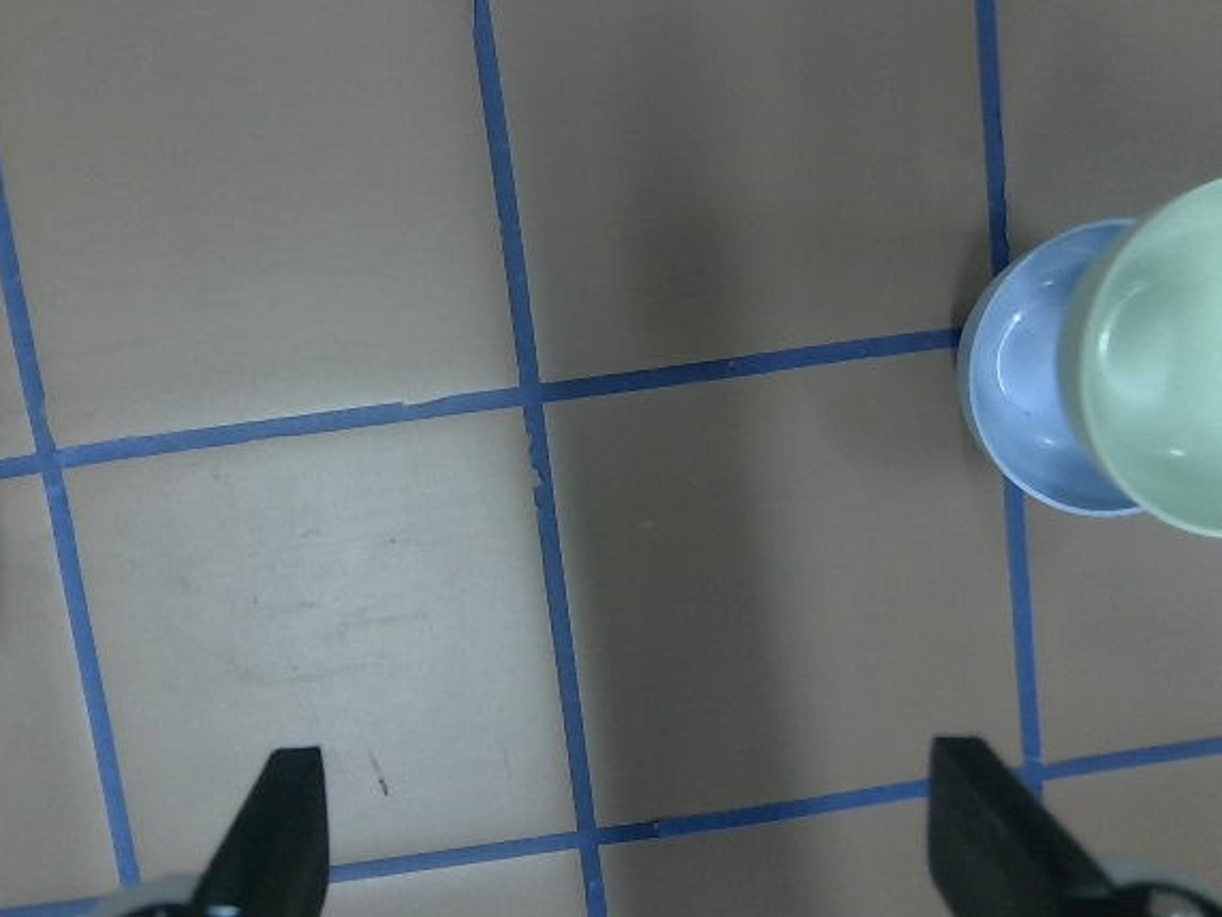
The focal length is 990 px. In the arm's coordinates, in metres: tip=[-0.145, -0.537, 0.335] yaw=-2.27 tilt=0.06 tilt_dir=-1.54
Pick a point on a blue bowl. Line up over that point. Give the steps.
Blue bowl: at (1011, 338)
Spot straight below the gripper: (547, 471)
Gap right in the picture ≈ 0.226 m
Gap up in the picture ≈ 0.061 m
Picture right, in the arm's axes = (cos(yaw), sin(yaw)) = (cos(-2.27), sin(-2.27)) = (-0.644, -0.765)
Picture up, in the arm's axes = (-sin(yaw), cos(yaw)) = (0.765, -0.644)
Move = gap right × picture right + gap up × picture up = 0.226 × (-0.644, -0.765) + 0.061 × (0.765, -0.644) = (-0.099, -0.212) m
Goal = tip + move = (-0.145, -0.537) + (-0.099, -0.212) = (-0.244, -0.749) m
Length of the move = √((-0.099)² + (-0.212)²) = 0.234 m
Lined up before the move (within 0.02 m)? 0.234 ≥ 0.02, so no
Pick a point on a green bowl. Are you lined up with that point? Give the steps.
Green bowl: at (1144, 323)
Spot straight below the gripper: (547, 471)
Gap right in the picture ≈ 0.281 m
Gap up in the picture ≈ 0.067 m
Picture right, in the arm's axes = (cos(yaw), sin(yaw)) = (cos(-2.27), sin(-2.27)) = (-0.644, -0.765)
Picture up, in the arm's axes = (-sin(yaw), cos(yaw)) = (0.765, -0.644)
Move = gap right × picture right + gap up × picture up = 0.281 × (-0.644, -0.765) + 0.067 × (0.765, -0.644) = (-0.130, -0.258) m
Goal = tip + move = (-0.145, -0.537) + (-0.130, -0.258) = (-0.275, -0.795) m
Length of the move = √((-0.130)² + (-0.258)²) = 0.289 m
Lined up (within 0.02 m)? 0.289 ≥ 0.02, so no
